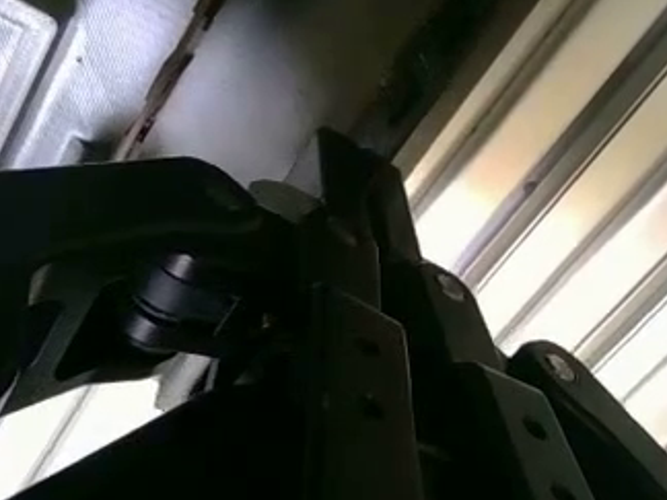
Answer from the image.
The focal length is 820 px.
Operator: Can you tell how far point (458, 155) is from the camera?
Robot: 6.8 inches
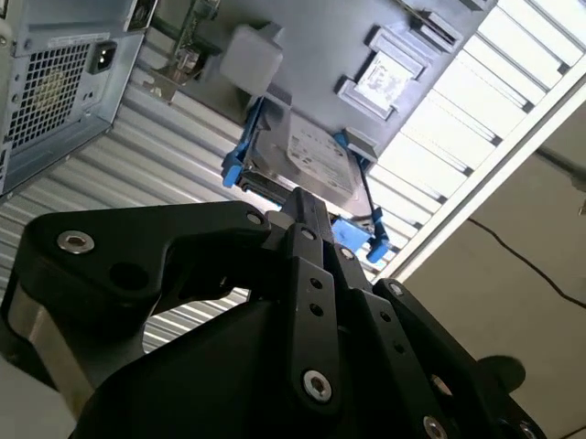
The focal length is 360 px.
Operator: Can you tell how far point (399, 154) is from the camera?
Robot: 14.6 inches
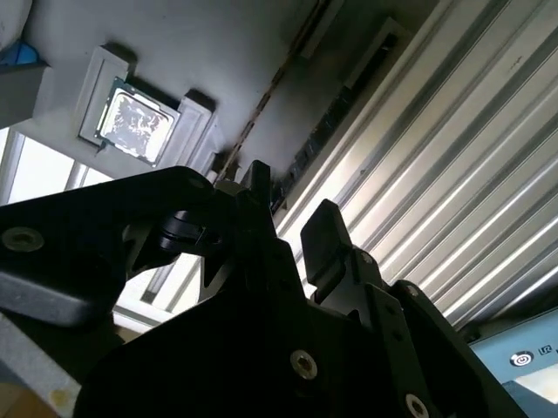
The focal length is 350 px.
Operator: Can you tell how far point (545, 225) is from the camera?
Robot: 9.7 inches
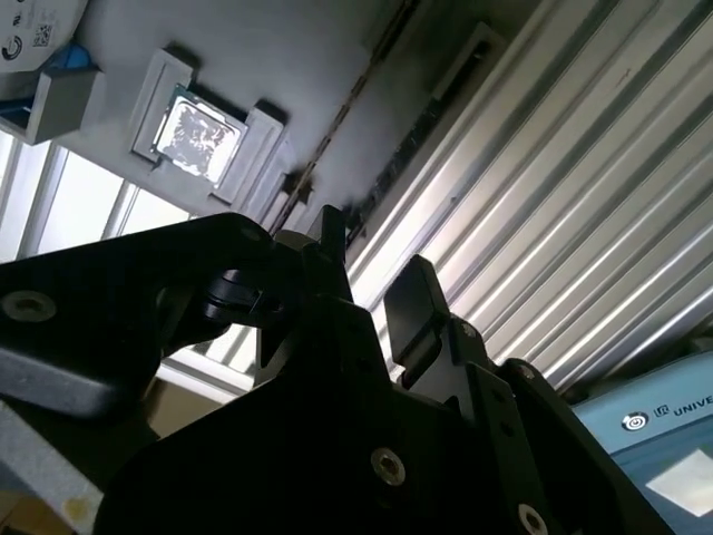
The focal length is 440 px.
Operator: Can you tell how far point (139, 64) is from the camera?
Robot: 8.2 inches
